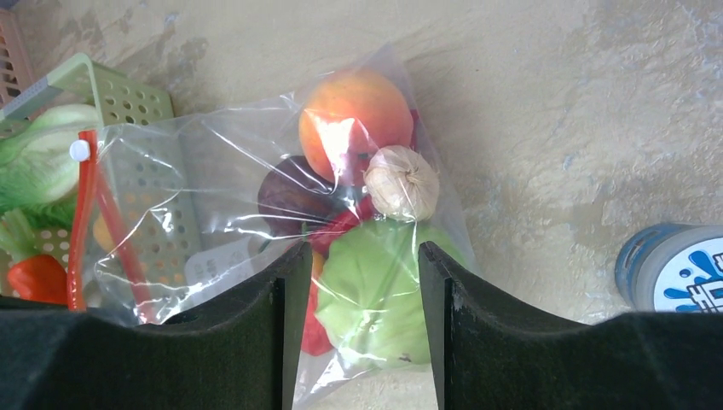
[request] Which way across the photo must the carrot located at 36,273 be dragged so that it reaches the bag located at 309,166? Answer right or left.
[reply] right
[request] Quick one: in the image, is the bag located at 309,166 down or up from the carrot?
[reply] up
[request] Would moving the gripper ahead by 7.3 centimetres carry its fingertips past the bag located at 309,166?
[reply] nope
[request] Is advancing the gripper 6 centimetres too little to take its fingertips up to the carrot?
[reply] yep
